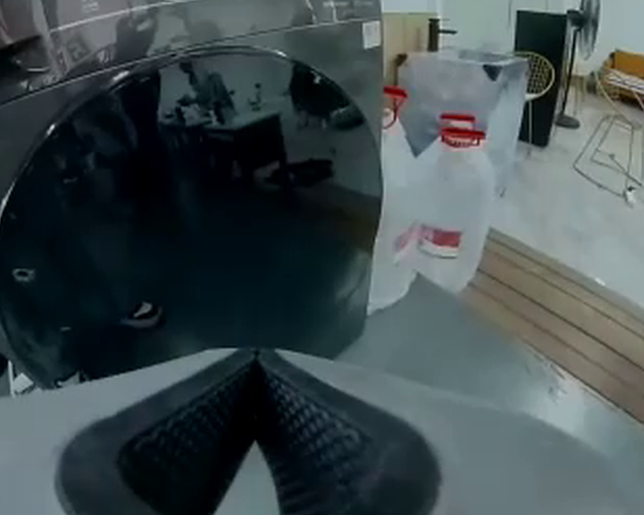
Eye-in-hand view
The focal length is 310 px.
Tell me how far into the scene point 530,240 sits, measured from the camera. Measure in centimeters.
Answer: 146.4 centimetres
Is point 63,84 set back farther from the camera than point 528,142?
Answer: nope
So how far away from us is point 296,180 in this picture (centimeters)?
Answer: 36.3 centimetres
